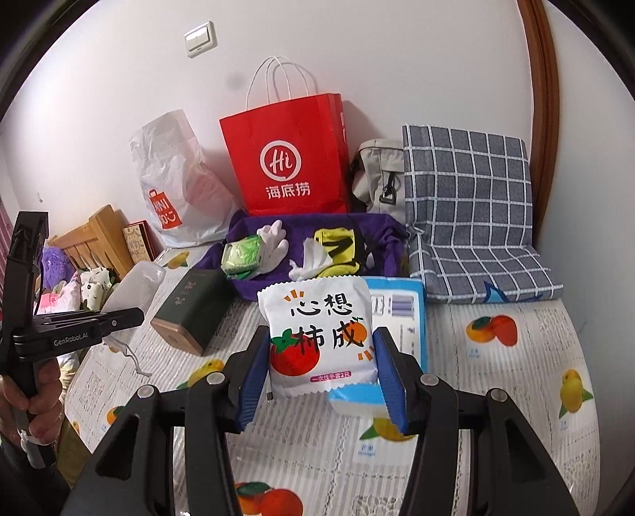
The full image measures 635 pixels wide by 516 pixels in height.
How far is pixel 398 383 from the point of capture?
0.240 ft

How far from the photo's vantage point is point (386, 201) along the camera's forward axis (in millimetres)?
441

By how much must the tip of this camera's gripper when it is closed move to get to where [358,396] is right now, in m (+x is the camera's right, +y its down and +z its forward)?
(0.030, 0.073, 0.061)

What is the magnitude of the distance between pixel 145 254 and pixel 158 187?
53.6cm

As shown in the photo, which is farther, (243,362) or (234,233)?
(234,233)

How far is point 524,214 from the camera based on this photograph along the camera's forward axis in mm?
333

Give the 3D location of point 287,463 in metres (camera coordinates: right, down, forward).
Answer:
(-0.036, 0.196, 0.189)

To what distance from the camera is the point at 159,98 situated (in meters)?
0.456

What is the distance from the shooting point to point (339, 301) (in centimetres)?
12.3

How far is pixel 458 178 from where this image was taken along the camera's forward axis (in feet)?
1.121

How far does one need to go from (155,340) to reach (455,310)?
18.83 inches

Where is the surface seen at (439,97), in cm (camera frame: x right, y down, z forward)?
(25.3, -37.2, 38.8)

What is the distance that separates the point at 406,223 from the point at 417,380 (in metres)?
0.350

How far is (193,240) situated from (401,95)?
0.579 m

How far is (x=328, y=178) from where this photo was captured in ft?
1.465

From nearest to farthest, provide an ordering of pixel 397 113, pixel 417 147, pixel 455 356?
pixel 455 356, pixel 417 147, pixel 397 113

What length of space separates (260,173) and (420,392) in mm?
487

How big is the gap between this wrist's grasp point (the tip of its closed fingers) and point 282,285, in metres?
0.036

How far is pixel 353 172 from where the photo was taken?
497 millimetres

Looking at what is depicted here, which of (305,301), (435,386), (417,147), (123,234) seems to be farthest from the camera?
(123,234)

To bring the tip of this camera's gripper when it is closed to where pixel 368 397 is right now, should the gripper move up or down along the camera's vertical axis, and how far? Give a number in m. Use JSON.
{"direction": "down", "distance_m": 0.073}

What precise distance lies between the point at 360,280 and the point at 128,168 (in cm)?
94.9

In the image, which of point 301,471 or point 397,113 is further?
point 397,113

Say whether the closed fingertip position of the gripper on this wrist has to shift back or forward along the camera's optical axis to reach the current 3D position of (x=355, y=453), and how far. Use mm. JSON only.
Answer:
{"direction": "forward", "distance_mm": 61}

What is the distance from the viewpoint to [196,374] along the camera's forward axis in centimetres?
28.3

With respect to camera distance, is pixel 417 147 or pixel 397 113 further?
pixel 397 113

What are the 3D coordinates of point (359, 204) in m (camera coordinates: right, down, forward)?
(0.081, -0.144, 0.524)
